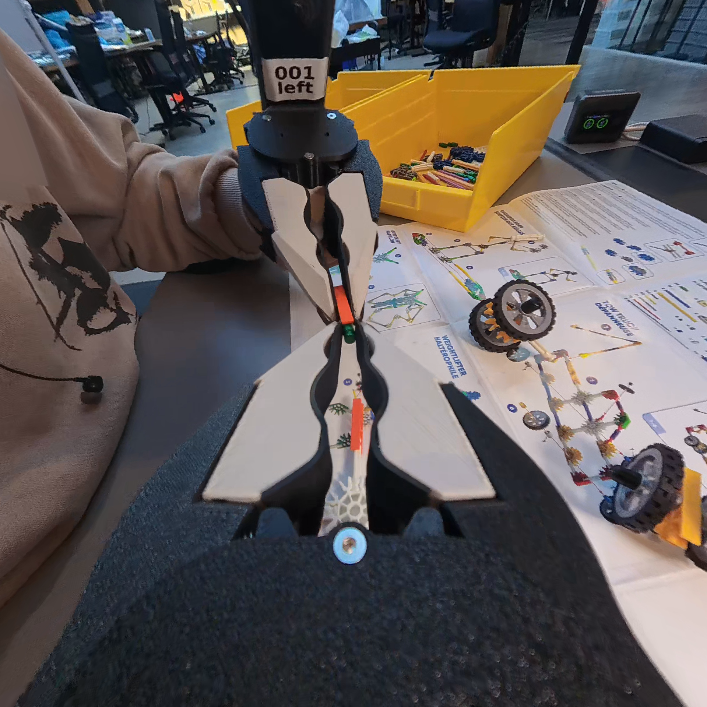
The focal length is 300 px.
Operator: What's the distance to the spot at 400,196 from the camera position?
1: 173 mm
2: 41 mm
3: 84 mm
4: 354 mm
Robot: 4
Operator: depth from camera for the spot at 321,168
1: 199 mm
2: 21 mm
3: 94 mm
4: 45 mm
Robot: 1
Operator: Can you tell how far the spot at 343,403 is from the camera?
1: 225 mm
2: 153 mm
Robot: 1
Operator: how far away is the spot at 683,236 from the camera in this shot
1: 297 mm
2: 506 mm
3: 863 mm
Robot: 1
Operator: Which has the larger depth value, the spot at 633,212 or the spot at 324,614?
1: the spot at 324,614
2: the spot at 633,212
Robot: 2
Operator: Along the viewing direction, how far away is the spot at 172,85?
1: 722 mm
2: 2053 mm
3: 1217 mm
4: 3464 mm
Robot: 4
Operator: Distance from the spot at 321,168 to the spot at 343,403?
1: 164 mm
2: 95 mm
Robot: 1
